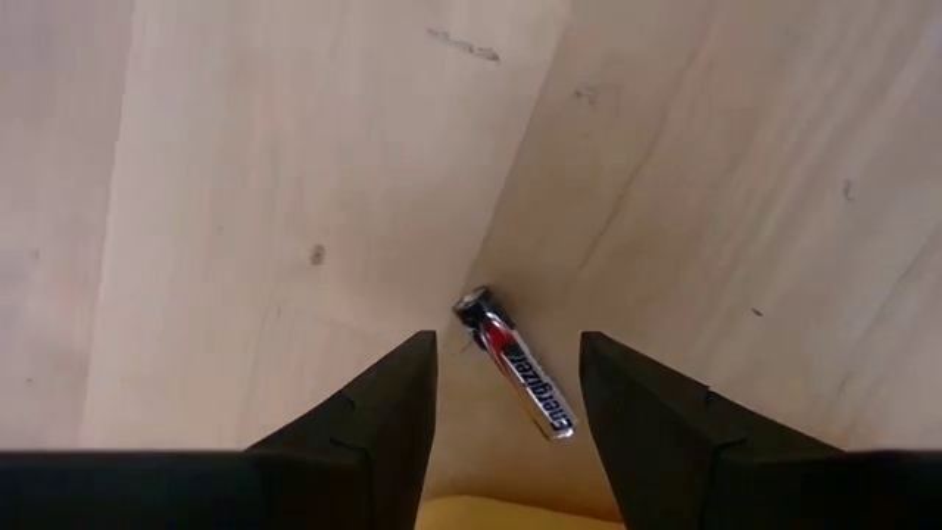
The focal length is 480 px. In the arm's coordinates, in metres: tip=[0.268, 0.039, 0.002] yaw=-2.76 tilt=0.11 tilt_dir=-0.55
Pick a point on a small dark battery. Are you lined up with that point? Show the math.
Small dark battery: pixel (523, 386)
Where the gripper would land: (518, 339)
Error right in the picture ≈ 0.001 m
Error up in the picture ≈ -0.013 m
Picture right, in the arm's axes = (cos(yaw), sin(yaw)) = (cos(-2.76), sin(-2.76)) = (-0.928, -0.372)
Picture up, in the arm's axes = (-sin(yaw), cos(yaw)) = (0.372, -0.928)
Move = error right * picture right + error up * picture up = 0.001 * (-0.928, -0.372) + (-0.013) * (0.372, -0.928) = (-0.006, 0.012) m
Goal = tip + move = (0.268, 0.039) + (-0.006, 0.012) = (0.262, 0.051) m
Length of the move = sqrt((-0.006)^2 + 0.012^2) = 0.013 m
Lined up (within 0.02 m)? 0.013 < 0.02, so yes
